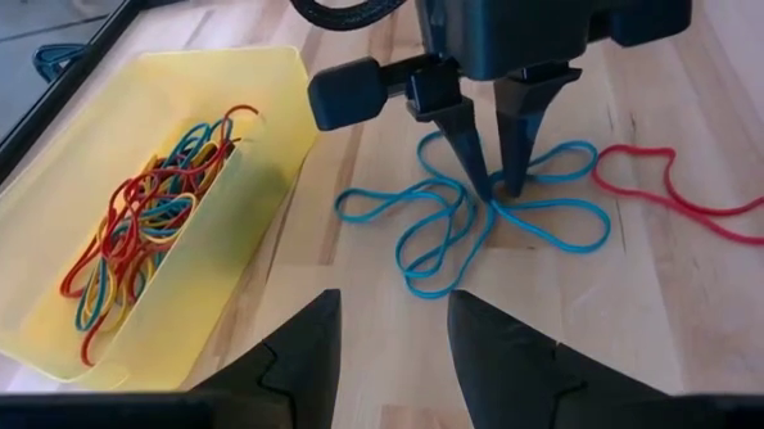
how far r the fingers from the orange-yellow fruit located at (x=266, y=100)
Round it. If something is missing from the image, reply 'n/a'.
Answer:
n/a
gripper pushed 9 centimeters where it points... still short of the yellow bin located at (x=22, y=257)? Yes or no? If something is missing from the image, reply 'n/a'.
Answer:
yes
